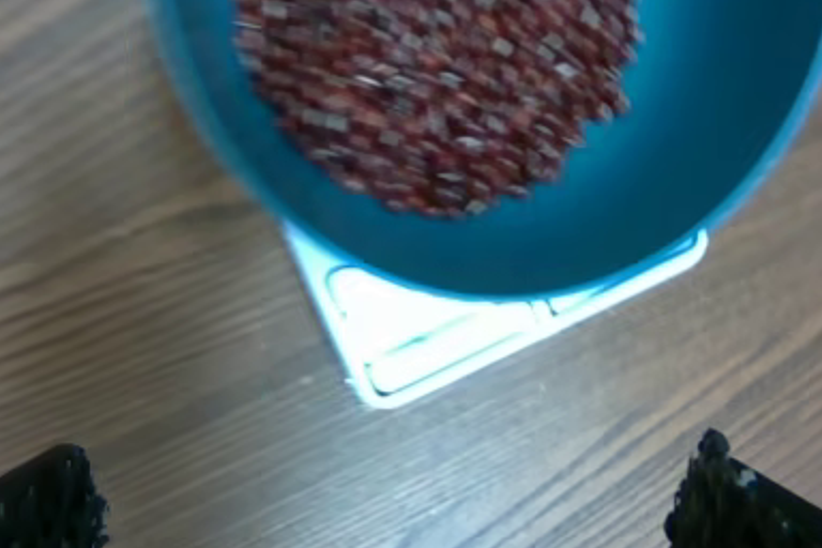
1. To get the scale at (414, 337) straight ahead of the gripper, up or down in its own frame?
down
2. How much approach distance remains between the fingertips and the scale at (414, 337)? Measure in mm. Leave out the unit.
146
